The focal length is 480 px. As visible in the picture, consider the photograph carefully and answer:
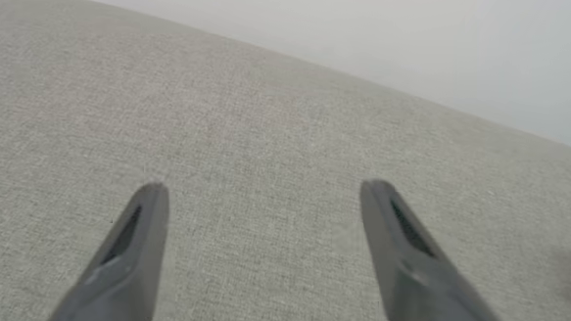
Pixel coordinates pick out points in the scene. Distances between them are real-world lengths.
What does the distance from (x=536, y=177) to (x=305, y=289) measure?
228 mm

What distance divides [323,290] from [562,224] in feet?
0.616

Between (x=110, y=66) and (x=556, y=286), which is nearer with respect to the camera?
(x=556, y=286)

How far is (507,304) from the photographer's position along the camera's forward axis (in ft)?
0.877

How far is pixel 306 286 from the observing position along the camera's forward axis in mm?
245

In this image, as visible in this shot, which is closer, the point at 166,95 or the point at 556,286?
the point at 556,286

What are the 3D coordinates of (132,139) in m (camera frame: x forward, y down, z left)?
(0.299, -0.014, 0.095)

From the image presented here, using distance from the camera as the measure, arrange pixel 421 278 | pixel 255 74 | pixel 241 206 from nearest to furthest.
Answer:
pixel 421 278 < pixel 241 206 < pixel 255 74

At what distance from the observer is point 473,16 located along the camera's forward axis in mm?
594

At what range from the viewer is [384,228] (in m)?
0.088

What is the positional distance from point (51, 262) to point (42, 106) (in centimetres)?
12.8

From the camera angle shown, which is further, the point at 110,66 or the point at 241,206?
the point at 110,66

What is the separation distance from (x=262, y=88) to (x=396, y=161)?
123 mm

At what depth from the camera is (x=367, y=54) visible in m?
0.633

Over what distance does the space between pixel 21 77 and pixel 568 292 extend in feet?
1.231

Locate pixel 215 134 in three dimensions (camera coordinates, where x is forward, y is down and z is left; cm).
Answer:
(32.2, -1.8, 4.6)

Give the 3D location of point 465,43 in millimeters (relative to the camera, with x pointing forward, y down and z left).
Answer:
(615, -151, -233)

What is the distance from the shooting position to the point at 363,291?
0.251m

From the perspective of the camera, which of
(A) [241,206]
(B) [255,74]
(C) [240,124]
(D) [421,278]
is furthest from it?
(B) [255,74]

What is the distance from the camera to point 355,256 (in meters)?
0.266

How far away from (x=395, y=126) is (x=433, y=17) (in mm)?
279

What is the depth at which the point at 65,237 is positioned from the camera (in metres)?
0.233

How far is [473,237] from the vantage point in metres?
0.300
